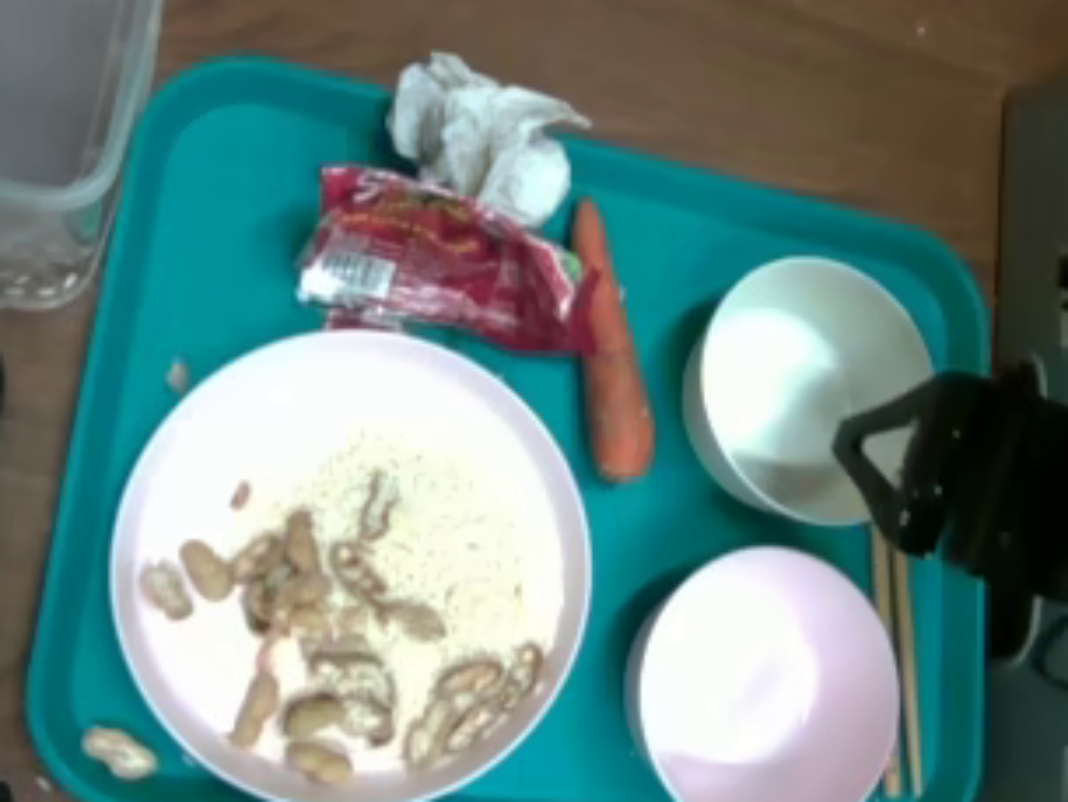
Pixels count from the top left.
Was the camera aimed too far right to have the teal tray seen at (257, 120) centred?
yes
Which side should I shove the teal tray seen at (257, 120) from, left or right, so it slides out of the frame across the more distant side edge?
left
